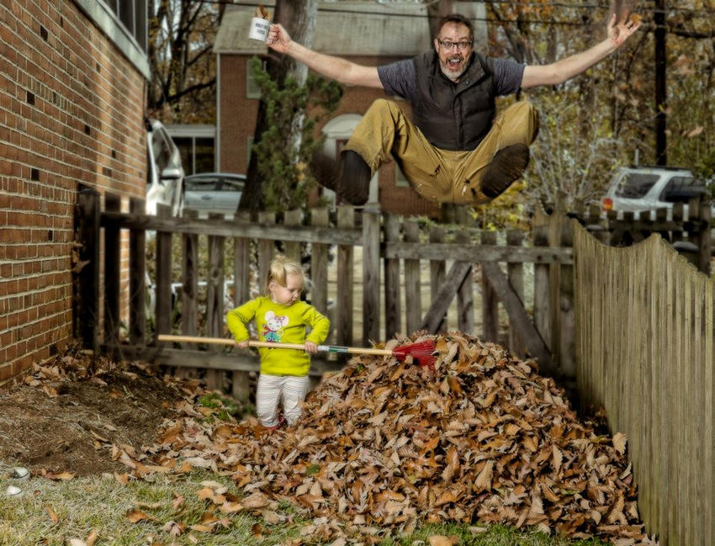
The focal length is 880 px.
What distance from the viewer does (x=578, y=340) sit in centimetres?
680

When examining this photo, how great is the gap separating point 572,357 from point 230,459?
10.4ft

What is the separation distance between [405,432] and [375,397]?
0.37 meters

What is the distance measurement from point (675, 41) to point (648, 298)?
22.0 m

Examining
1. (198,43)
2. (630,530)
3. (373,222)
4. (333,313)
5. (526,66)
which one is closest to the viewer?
(526,66)

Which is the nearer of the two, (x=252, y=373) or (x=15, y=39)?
(x=15, y=39)

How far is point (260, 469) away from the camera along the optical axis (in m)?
5.20

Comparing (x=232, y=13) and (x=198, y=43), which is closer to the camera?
(x=232, y=13)

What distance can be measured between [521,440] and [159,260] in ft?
12.6

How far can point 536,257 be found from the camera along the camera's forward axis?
7109mm

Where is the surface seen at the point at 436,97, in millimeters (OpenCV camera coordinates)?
(297, -657, 3281)

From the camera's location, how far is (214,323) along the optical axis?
7.59 m

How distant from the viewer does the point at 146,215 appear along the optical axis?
746 centimetres

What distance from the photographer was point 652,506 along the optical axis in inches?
182

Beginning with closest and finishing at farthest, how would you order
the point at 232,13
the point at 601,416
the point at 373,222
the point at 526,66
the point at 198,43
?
the point at 526,66
the point at 601,416
the point at 373,222
the point at 232,13
the point at 198,43

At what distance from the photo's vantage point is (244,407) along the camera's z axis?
24.2ft

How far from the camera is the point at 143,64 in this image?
971 centimetres

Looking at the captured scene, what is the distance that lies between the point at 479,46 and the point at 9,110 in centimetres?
1298

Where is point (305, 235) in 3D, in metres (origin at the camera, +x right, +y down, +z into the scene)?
(-0.43, -0.31, 7.29)

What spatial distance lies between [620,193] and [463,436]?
13.1m

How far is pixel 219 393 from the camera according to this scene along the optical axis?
7465 millimetres

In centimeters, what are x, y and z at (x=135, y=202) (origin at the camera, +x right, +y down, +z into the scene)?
(-190, -61, 753)

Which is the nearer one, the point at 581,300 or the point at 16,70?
the point at 16,70
